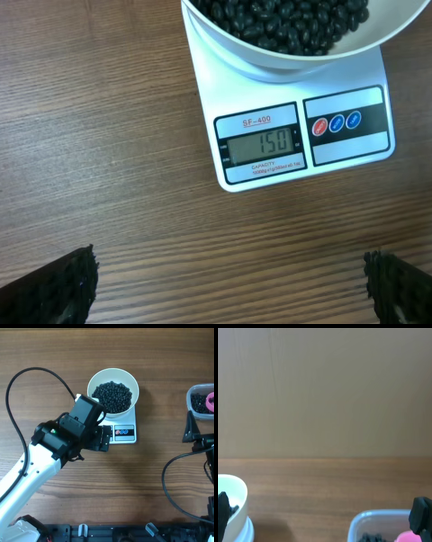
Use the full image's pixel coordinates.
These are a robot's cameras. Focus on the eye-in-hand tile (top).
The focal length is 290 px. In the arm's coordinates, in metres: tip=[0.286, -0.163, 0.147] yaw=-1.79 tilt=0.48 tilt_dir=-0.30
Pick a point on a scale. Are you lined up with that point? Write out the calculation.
Scale: pixel (261, 171)
Where the gripper would land: (230, 206)
Error right in the image ≈ 0.024 m
Error up in the image ≈ 0.030 m
Image right, in the arm's axes = (cos(yaw), sin(yaw)) = (cos(-1.79), sin(-1.79)) = (-0.217, -0.976)
Image up, in the arm's axes = (-sin(yaw), cos(yaw)) = (0.976, -0.217)
Move = error right · image right + error up · image up = 0.024 · (-0.217, -0.976) + 0.030 · (0.976, -0.217) = (0.024, -0.030) m
Target = tip + move = (0.286, -0.163) + (0.024, -0.030) = (0.310, -0.193) m
Distance to move = √(0.024² + (-0.030)²) = 0.038 m
Lined up (within 0.02 m)? 0.038 ≥ 0.02, so no
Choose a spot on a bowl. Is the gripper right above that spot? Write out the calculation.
Bowl: pixel (311, 61)
Where the gripper would land: (230, 206)
Error right in the image ≈ 0.041 m
Error up in the image ≈ 0.089 m
Image right, in the arm's axes = (cos(yaw), sin(yaw)) = (cos(-1.79), sin(-1.79)) = (-0.217, -0.976)
Image up, in the arm's axes = (-sin(yaw), cos(yaw)) = (0.976, -0.217)
Move = error right · image right + error up · image up = 0.041 · (-0.217, -0.976) + 0.089 · (0.976, -0.217) = (0.078, -0.059) m
Target = tip + move = (0.286, -0.163) + (0.078, -0.059) = (0.364, -0.222) m
Distance to move = √(0.078² + (-0.059)²) = 0.098 m
Lined up (within 0.02 m)? 0.098 ≥ 0.02, so no
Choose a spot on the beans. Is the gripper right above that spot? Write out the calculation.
Beans: pixel (283, 17)
Where the gripper would land: (230, 206)
Error right in the image ≈ 0.034 m
Error up in the image ≈ 0.137 m
Image right, in the arm's axes = (cos(yaw), sin(yaw)) = (cos(-1.79), sin(-1.79)) = (-0.217, -0.976)
Image up, in the arm's axes = (-sin(yaw), cos(yaw)) = (0.976, -0.217)
Move = error right · image right + error up · image up = 0.034 · (-0.217, -0.976) + 0.137 · (0.976, -0.217) = (0.126, -0.063) m
Target = tip + move = (0.286, -0.163) + (0.126, -0.063) = (0.412, -0.226) m
Distance to move = √(0.126² + (-0.063)²) = 0.141 m
Lined up (within 0.02 m)? 0.141 ≥ 0.02, so no
